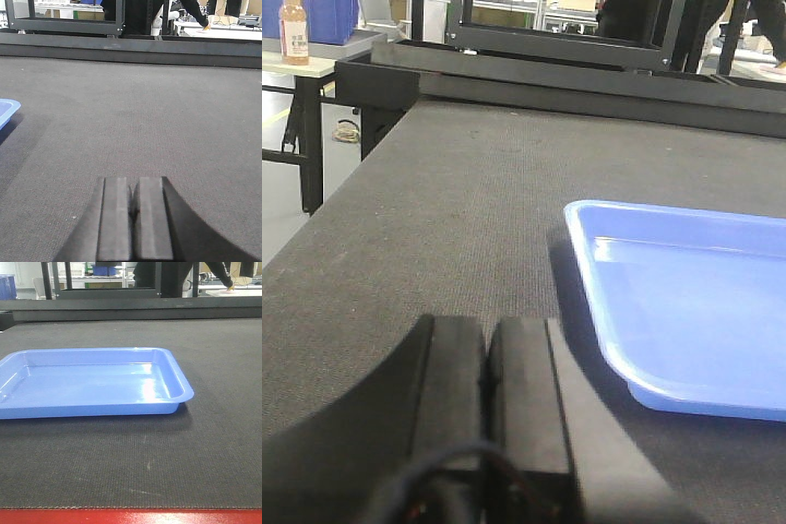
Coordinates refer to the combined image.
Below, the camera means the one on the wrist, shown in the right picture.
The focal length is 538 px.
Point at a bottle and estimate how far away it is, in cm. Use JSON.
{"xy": [294, 31], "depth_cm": 125.3}
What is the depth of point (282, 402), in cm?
28.6
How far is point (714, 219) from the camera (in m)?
0.509
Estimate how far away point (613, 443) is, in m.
0.075
